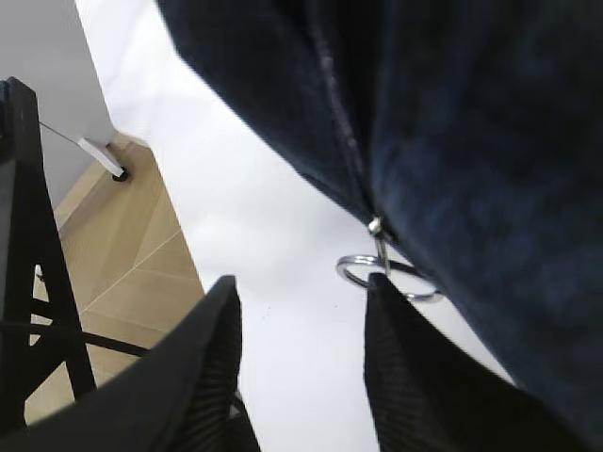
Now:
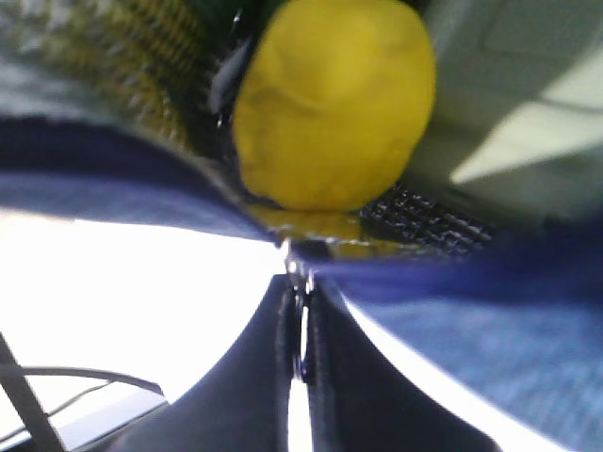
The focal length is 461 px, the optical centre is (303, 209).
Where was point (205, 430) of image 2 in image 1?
on the gripper
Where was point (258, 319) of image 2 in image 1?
on the gripper
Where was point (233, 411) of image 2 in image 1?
on the gripper
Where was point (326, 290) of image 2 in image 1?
on the gripper
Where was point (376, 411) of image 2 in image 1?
on the gripper
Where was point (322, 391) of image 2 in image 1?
on the gripper
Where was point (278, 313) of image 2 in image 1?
on the gripper
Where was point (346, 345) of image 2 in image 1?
on the gripper
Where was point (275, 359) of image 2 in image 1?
on the gripper
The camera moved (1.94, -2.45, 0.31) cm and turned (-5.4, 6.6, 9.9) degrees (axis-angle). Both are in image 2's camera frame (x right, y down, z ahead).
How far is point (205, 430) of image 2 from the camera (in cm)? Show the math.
Same point in image 1: it moves with the camera, so can't triangulate
Depth ≈ 5.9 cm
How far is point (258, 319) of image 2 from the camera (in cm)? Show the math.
Same point in image 1: it moves with the camera, so can't triangulate
Depth ≈ 9.3 cm
